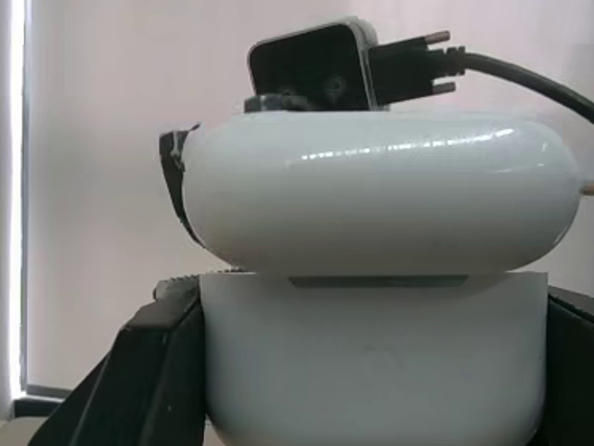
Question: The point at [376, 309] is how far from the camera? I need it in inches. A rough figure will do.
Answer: 3 in

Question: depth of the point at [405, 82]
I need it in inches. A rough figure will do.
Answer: 9 in

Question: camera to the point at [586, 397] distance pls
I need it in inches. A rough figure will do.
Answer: 3 in

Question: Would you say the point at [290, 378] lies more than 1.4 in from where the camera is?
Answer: yes

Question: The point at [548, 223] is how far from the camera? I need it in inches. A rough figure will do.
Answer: 3 in

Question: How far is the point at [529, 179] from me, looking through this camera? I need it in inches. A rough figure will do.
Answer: 3 in

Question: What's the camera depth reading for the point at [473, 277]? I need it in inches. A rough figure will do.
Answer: 3 in

